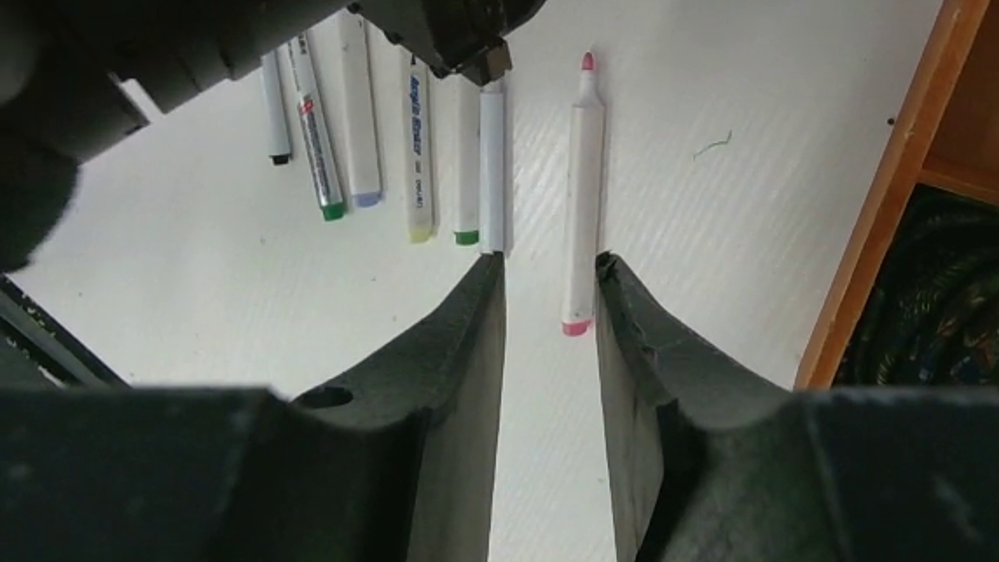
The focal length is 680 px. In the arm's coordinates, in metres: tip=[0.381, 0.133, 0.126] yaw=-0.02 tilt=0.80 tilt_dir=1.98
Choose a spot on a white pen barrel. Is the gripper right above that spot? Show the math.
White pen barrel: at (587, 121)
Going straight down, the gripper lands at: (673, 179)
Error right in the image ~ -0.031 m
Error up in the image ~ 0.020 m
Image right, in the arm's axes = (cos(yaw), sin(yaw)) = (cos(-0.02), sin(-0.02)) = (1.000, -0.020)
Image up, in the arm's axes = (-sin(yaw), cos(yaw)) = (0.020, 1.000)
Move = error right * image right + error up * image up = -0.031 * (1.000, -0.020) + 0.020 * (0.020, 1.000) = (-0.031, 0.021) m
Target = tip + move = (0.381, 0.133) + (-0.031, 0.021) = (0.350, 0.154) m
Length of the move = sqrt((-0.031)**2 + 0.021**2) = 0.037 m
Lined up (within 0.02 m)? 0.037 >= 0.02, so no
